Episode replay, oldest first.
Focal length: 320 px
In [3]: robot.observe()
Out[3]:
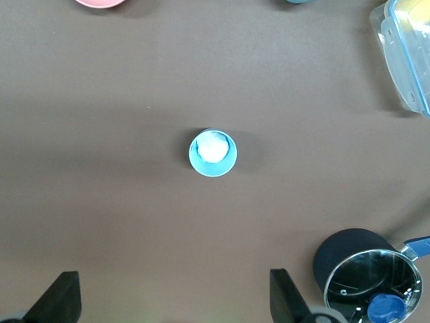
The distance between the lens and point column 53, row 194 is 614 mm.
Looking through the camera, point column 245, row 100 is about 574 mm away.
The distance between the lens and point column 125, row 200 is 621 mm.
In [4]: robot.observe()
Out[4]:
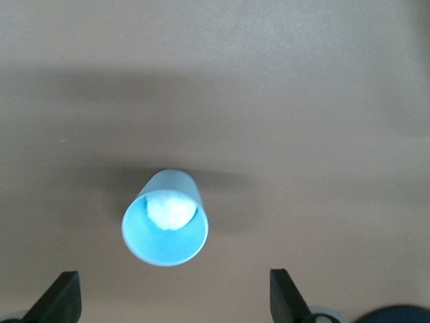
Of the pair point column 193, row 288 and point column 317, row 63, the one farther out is point column 193, row 288.
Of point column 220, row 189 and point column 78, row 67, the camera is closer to point column 78, row 67.
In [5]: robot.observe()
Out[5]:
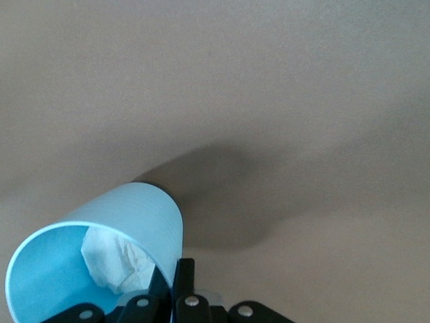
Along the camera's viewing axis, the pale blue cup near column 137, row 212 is 159 mm out.
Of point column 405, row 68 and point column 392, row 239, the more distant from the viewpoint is point column 392, row 239.
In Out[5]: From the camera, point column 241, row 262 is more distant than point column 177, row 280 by 90 mm.
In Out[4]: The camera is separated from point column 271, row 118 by 341 mm.
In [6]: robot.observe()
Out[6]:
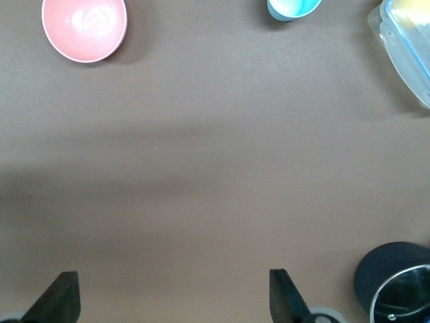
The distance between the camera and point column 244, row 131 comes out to 561 mm.
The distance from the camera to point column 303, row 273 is 617 mm.
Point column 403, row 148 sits 558 mm from the camera.
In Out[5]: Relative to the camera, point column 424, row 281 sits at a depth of 215 mm.
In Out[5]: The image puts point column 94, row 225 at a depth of 132 mm.
